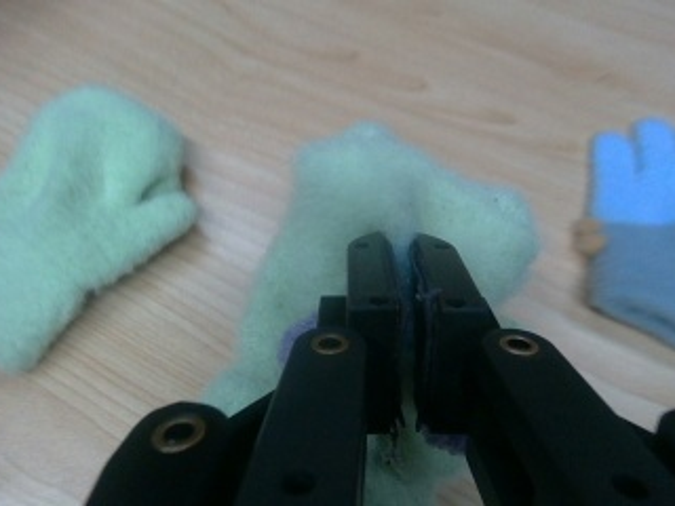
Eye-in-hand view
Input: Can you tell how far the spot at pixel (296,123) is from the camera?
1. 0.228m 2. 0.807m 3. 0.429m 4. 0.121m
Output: 1
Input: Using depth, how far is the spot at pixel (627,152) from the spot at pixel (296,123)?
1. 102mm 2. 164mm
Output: 2
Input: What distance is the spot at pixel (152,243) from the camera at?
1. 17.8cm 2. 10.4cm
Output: 1
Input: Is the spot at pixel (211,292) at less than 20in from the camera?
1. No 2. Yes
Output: 2
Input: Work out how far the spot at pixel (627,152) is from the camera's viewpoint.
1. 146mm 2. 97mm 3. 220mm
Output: 3
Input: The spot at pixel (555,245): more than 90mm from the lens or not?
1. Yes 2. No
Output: 1
